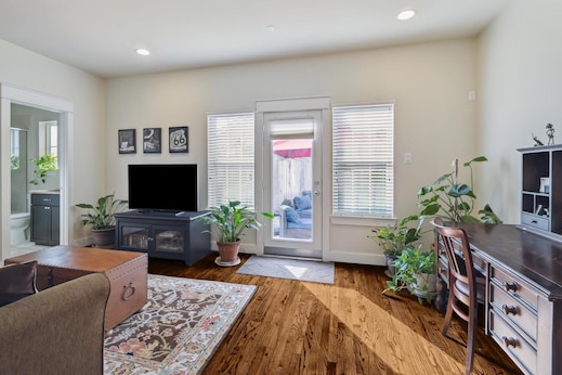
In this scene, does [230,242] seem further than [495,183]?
Yes

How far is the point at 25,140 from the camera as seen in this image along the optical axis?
4507 millimetres

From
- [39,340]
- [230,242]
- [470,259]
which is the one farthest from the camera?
[230,242]

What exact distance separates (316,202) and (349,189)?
0.44 m

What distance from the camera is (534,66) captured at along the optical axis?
2.20m

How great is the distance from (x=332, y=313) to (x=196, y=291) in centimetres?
127

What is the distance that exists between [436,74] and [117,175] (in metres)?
4.63

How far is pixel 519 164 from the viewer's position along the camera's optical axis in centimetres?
239

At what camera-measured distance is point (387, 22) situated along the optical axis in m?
2.73

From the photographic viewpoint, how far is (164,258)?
3.54 metres

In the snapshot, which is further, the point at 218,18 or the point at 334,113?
the point at 334,113

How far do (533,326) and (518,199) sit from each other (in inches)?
64.4

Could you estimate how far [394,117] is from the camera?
132 inches

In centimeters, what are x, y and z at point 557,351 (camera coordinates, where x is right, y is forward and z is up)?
(96, 105, -57)

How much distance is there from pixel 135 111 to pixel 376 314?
4.14 metres

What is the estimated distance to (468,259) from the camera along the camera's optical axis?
1.61 m

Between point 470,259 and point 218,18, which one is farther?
point 218,18

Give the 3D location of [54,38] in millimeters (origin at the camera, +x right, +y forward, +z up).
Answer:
(-2529, 2840, 1664)

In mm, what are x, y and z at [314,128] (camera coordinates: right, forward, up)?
(421, 3567, 774)

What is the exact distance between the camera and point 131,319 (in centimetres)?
210

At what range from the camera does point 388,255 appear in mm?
3153

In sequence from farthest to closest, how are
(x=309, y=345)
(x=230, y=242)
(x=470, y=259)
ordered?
(x=230, y=242)
(x=309, y=345)
(x=470, y=259)

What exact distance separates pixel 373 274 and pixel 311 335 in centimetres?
143
